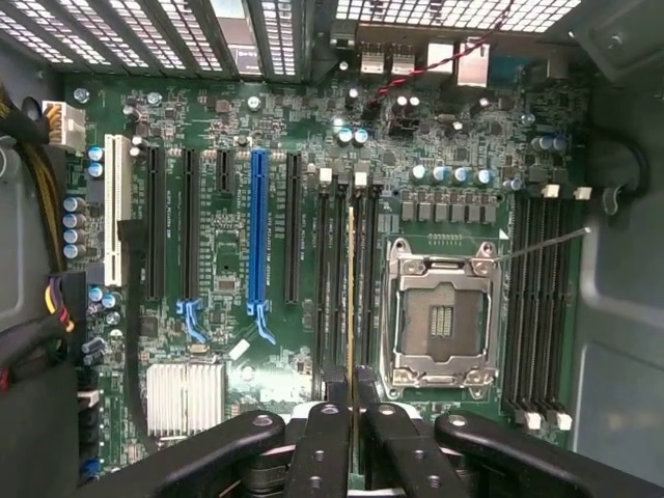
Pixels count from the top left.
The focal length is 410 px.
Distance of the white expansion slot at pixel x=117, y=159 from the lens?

Roughly 9.0 in.

